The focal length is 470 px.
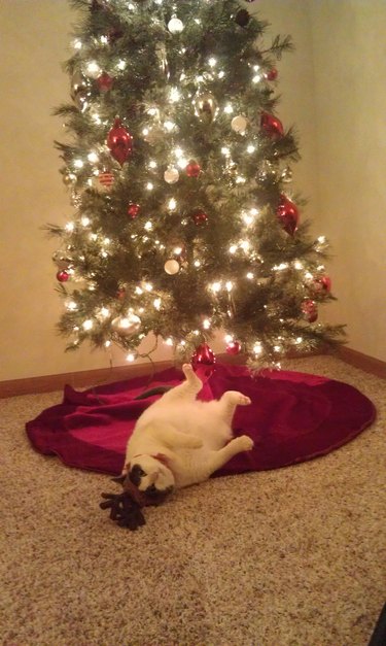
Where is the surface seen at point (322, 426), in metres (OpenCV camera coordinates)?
(0.39, 0.31, 1.41)

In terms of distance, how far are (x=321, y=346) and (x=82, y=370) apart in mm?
1097

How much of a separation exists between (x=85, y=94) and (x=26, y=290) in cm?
90

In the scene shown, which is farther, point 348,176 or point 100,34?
point 348,176

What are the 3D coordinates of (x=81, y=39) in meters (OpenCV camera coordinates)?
(-0.33, -0.83, 1.38)

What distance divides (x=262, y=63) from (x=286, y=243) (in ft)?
1.81

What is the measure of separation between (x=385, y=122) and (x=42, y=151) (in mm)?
1364

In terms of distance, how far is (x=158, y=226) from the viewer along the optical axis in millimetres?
1379

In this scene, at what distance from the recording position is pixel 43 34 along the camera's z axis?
1892 millimetres

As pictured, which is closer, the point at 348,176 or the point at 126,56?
the point at 126,56

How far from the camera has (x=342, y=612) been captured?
74cm

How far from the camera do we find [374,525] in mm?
956

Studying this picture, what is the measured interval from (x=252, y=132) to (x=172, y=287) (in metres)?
0.52

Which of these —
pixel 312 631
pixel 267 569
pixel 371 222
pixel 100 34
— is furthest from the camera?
pixel 371 222

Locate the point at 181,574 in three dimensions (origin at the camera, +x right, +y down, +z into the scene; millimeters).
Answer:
(-21, 459, 855)

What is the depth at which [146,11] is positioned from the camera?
1.31m

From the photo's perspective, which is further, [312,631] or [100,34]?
[100,34]

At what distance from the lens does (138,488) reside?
1.02 metres

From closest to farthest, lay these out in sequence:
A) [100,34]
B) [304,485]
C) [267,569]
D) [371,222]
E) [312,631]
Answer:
[312,631], [267,569], [304,485], [100,34], [371,222]

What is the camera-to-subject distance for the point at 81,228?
1.50 metres

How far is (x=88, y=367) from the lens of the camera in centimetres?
212

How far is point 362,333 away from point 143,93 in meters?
1.34

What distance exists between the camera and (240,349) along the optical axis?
1499 mm
